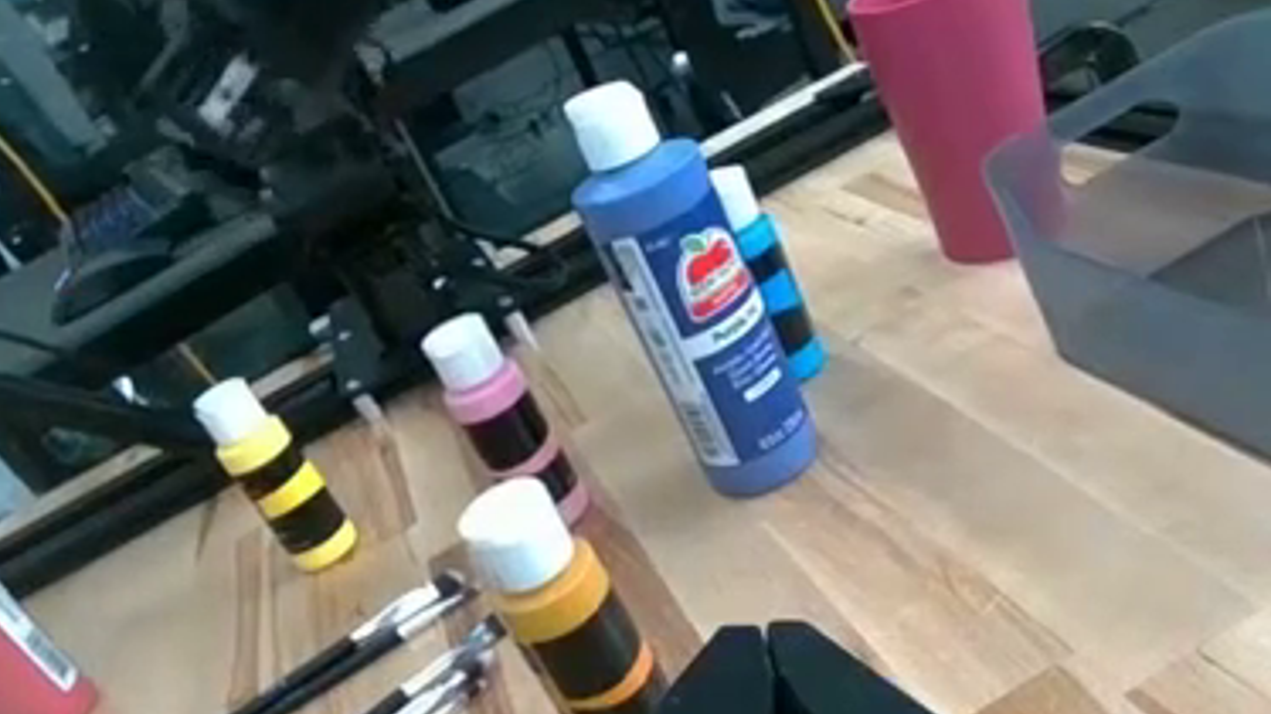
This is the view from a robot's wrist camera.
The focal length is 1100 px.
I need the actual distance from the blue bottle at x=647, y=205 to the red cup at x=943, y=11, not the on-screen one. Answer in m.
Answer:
~0.174 m
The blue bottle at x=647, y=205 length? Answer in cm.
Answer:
~16.5 cm
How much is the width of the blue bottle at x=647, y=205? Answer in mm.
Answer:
~48 mm
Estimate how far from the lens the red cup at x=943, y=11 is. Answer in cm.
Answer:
~46.0 cm
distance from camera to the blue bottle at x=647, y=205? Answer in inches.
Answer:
~15.1 in
